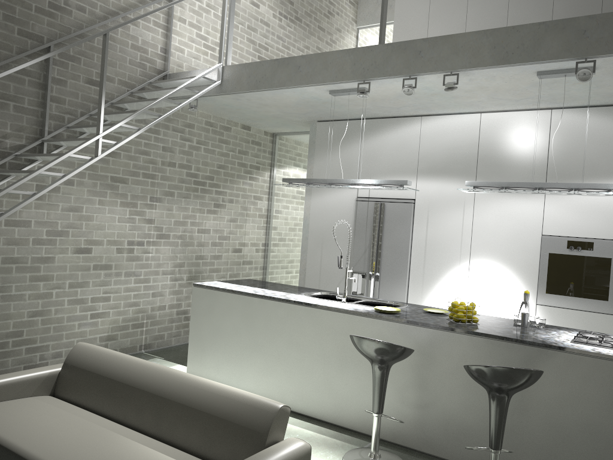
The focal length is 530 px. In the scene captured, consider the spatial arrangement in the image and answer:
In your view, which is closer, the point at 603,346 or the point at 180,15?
the point at 603,346

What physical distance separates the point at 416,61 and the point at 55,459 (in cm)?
387

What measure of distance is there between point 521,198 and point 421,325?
2.22 metres

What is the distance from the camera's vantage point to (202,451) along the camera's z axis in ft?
9.30

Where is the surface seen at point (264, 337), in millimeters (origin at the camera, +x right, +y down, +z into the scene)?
(-384, 979, 4836)

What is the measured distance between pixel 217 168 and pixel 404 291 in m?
2.97

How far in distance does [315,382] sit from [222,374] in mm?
1062

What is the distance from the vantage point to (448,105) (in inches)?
219

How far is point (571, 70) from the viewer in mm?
4087

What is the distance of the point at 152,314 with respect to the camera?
20.9ft

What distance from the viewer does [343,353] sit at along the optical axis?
438cm

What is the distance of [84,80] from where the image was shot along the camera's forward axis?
5.42m

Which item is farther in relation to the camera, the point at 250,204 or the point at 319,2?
the point at 319,2

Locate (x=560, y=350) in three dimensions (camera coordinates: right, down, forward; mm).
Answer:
(1666, 793, 3489)

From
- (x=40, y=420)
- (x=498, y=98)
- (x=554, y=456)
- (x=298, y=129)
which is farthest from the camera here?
(x=298, y=129)

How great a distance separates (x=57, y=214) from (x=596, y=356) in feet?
15.8

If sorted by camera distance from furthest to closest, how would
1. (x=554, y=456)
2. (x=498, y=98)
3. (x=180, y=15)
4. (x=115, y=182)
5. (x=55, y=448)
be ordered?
(x=180, y=15) > (x=115, y=182) > (x=498, y=98) > (x=554, y=456) > (x=55, y=448)

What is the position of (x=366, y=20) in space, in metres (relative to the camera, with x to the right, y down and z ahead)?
(1.11, -3.88, 9.83)

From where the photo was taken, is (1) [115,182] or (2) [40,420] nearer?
(2) [40,420]

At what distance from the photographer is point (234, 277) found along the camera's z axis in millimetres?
7546

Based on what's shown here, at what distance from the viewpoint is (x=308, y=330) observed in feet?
15.0

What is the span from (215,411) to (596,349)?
2.46 m

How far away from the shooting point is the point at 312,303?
4.56 m
